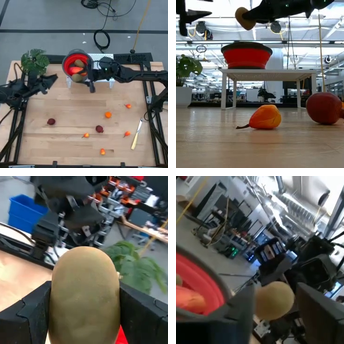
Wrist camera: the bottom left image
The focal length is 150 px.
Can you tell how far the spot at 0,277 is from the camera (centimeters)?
42.2
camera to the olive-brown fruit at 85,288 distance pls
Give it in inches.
3.3
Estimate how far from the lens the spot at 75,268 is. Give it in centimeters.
8.7
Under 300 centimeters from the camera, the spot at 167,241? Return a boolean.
true
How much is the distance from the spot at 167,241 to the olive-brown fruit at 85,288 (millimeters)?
2299
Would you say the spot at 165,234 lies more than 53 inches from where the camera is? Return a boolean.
true
